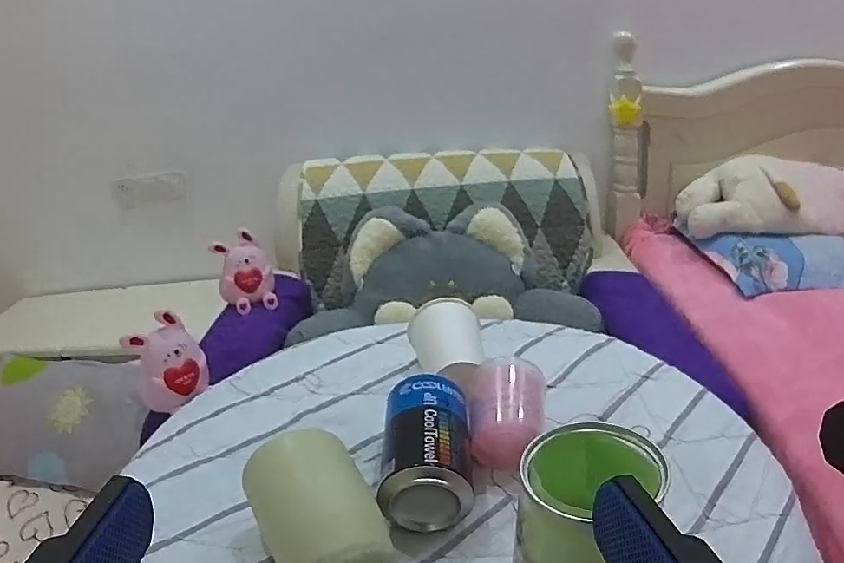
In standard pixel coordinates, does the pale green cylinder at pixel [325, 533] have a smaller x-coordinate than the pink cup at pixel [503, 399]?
Yes.
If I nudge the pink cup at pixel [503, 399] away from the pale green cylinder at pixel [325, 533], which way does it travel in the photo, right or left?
Right.
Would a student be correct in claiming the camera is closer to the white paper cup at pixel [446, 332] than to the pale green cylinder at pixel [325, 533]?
No.
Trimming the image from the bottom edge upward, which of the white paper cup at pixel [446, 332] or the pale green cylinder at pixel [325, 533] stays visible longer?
The white paper cup.
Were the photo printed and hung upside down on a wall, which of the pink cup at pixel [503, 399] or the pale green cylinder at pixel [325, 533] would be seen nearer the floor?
The pink cup.
